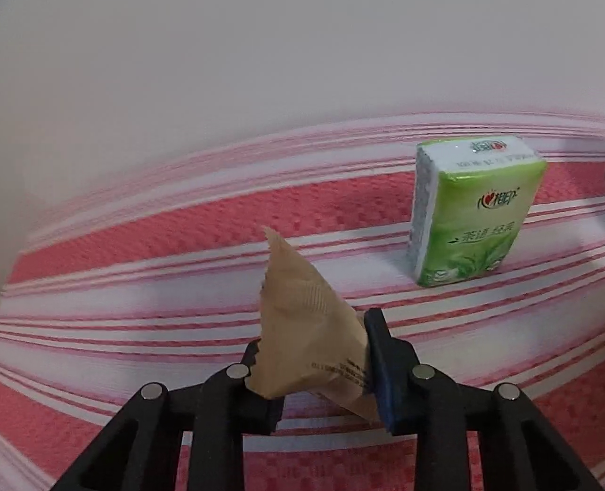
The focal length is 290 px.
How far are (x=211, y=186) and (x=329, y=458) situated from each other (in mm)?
235

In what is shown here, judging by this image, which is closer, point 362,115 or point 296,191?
point 296,191

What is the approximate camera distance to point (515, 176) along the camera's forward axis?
0.097m

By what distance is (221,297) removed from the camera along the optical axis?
17.7cm

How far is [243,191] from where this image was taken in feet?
0.796

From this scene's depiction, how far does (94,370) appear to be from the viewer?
153 mm

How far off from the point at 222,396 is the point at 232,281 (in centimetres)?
11.7

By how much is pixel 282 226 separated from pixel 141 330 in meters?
0.124

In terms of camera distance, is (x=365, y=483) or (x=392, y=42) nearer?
(x=365, y=483)

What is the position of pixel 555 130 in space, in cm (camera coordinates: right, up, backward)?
(31.3, 14.3, -24.0)

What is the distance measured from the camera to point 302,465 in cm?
10.5

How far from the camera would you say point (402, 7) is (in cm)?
20.5

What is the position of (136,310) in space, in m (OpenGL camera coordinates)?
(-0.119, -0.047, -0.181)

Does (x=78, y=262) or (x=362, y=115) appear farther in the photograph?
(x=362, y=115)

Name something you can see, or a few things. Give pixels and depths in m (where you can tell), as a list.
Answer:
- brown paper packet [298, 317]
- green tissue pack [469, 218]: 0.113 m

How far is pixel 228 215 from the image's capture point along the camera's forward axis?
0.226 m

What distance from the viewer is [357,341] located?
8.9cm

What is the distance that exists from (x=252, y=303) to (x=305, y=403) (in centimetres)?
6.7
